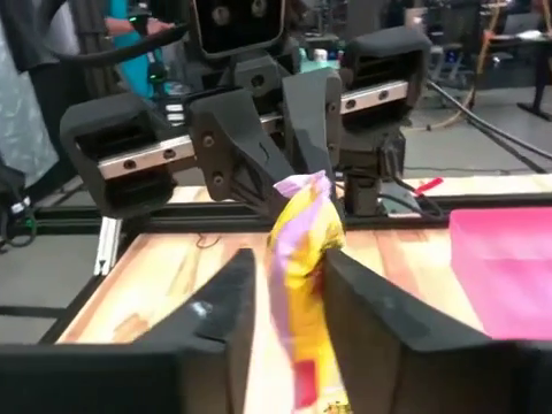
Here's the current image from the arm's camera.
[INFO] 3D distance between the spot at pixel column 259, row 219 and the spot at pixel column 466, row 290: 298 millimetres
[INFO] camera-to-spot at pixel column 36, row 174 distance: 2828 millimetres
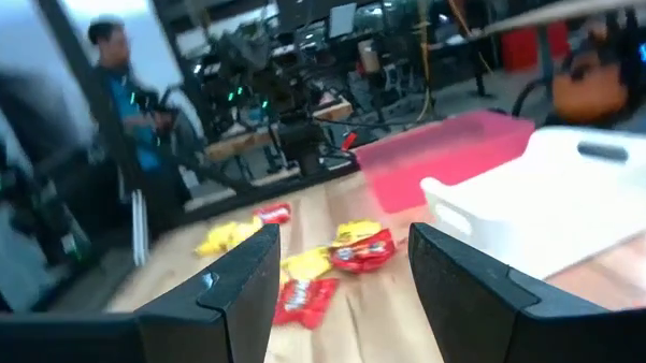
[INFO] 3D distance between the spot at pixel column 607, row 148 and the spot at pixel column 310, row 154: 510 millimetres
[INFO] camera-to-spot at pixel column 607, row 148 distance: 374 millimetres
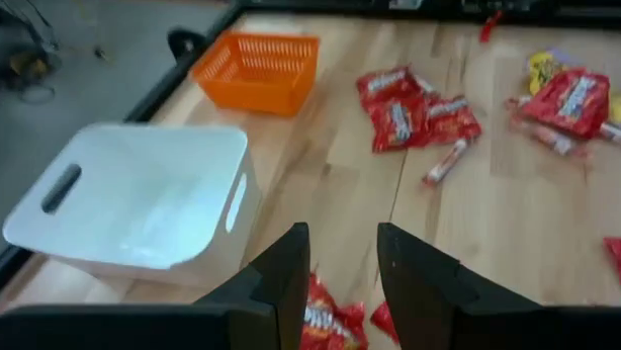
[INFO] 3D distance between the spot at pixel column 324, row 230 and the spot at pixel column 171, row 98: 333 millimetres
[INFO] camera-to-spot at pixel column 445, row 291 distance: 62 millimetres
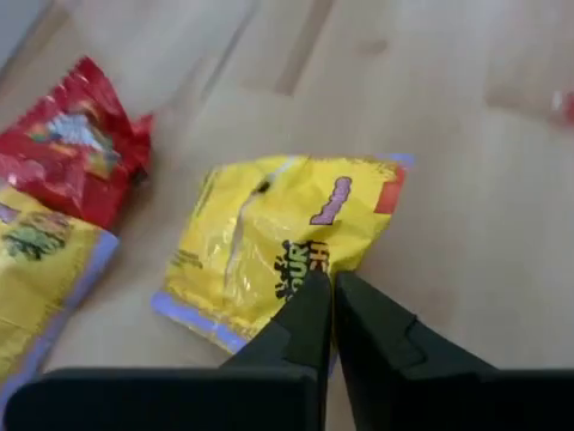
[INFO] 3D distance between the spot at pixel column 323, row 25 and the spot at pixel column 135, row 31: 112 millimetres
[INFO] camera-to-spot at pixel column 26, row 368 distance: 141 millimetres
